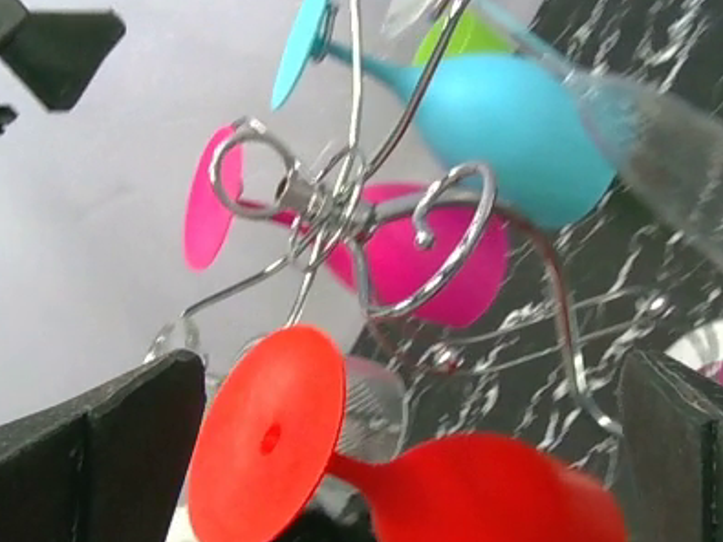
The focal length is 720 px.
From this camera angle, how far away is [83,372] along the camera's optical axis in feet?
2.763

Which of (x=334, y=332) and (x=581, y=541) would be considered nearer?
(x=581, y=541)

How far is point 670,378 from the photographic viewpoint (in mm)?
115

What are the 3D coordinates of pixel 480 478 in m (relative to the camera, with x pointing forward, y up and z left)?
(0.279, -0.082, -0.047)

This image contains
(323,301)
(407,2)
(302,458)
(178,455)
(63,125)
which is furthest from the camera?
(323,301)

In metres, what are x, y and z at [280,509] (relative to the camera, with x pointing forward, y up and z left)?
(0.209, -0.068, 0.023)

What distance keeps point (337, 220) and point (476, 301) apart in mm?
173

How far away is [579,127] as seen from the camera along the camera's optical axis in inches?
13.85

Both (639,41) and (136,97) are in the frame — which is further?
(136,97)

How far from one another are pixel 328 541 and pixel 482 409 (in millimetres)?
177

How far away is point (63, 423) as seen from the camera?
0.333 feet

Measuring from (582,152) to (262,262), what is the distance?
568 mm

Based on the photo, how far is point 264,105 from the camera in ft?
2.679

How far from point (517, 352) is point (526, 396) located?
0.047m

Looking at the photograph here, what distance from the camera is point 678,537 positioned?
0.106 metres

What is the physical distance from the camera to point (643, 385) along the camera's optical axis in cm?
12.5

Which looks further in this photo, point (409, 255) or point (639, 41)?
point (639, 41)

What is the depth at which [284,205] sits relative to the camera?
29.1cm

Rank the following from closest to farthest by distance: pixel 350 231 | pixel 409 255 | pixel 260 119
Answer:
1. pixel 350 231
2. pixel 409 255
3. pixel 260 119

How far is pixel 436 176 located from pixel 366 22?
20.3cm

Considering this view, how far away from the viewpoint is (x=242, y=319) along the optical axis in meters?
0.886

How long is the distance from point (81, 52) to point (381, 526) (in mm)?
339

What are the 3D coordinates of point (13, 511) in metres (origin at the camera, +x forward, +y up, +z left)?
(0.083, -0.027, 0.038)
